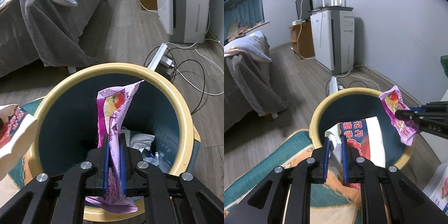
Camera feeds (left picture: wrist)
Prompt: Distance, the point at (166, 82) to the point at (53, 47)?
(A) 1614 millimetres
(B) 517 millimetres
(C) 913 millimetres
(D) 293 millimetres
Response: B

Prompt: Distance, the point at (121, 99) to the point at (49, 144)?
(A) 362 millimetres
(B) 717 millimetres
(C) 183 millimetres
Response: C

Prompt: Distance, the point at (217, 188) to the point at (21, 61)?
(A) 4797 millimetres
(B) 1683 millimetres
(C) 2841 millimetres
(D) 996 millimetres
Response: D

Prompt: Compare the depth of the point at (53, 47) and the point at (49, 144). Which is farther?
(A) the point at (53, 47)
(B) the point at (49, 144)
Response: A

Prompt: Looking at this photo, is the point at (217, 188) farther from the camera than the point at (199, 54)?
(A) No
(B) Yes
Response: A

Prompt: what depth is the point at (166, 82) at
(A) 110 millimetres
(B) 208 millimetres
(C) 396 millimetres
Response: B

Prompt: Ranking the point at (121, 99) and the point at (21, 61) by distance from the camera, which comes out farther?
(A) the point at (21, 61)
(B) the point at (121, 99)
Response: A

